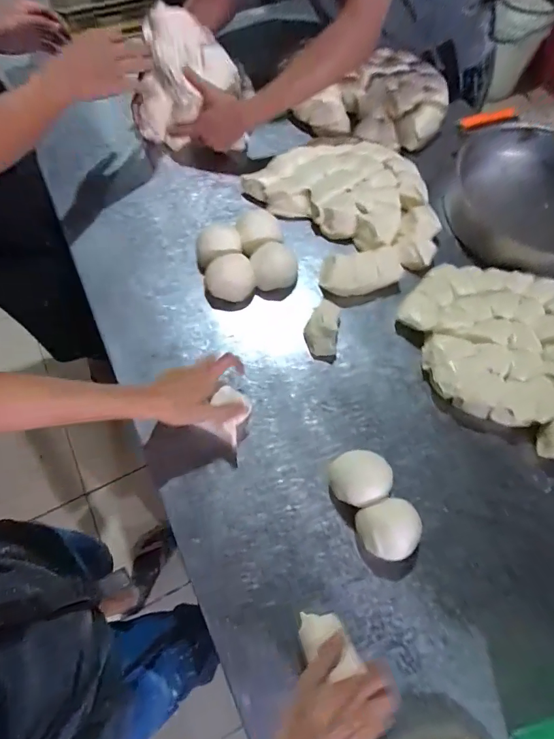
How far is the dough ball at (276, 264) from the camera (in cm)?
66.3
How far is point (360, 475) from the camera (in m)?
0.501
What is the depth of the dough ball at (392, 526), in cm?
51.0
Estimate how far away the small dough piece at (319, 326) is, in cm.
61.4
